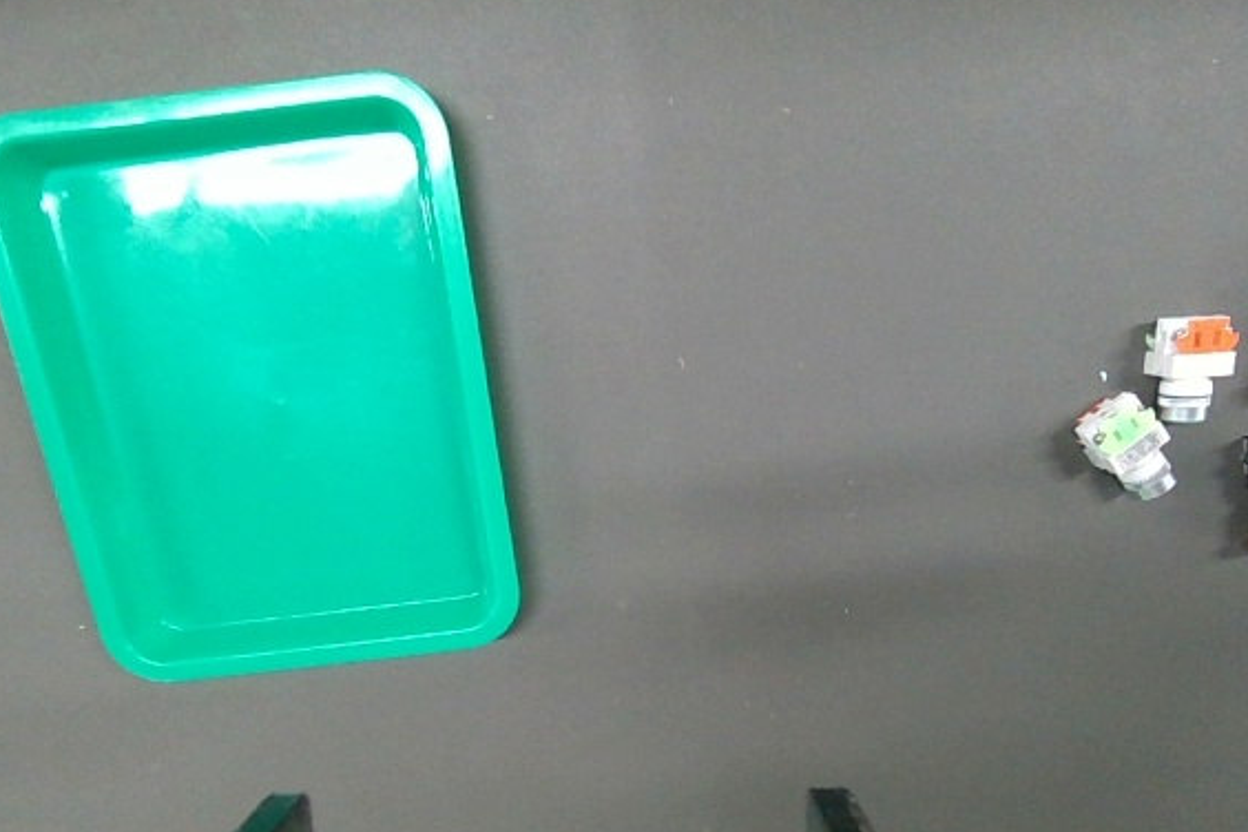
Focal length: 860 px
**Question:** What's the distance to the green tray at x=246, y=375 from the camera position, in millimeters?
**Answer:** 518

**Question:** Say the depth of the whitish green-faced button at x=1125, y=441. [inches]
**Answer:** 20.1

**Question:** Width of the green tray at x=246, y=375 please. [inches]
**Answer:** 10.6

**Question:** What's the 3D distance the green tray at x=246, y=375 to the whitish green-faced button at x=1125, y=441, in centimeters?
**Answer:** 53.1

